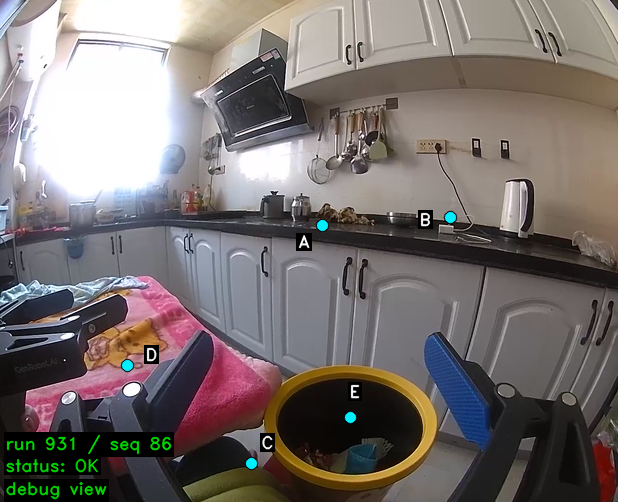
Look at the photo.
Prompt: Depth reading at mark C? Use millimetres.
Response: 272 millimetres

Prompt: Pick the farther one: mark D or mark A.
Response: mark A

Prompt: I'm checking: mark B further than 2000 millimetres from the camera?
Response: no

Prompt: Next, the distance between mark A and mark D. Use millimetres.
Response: 847 millimetres

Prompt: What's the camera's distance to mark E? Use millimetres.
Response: 452 millimetres

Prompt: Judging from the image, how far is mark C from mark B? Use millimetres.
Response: 1200 millimetres

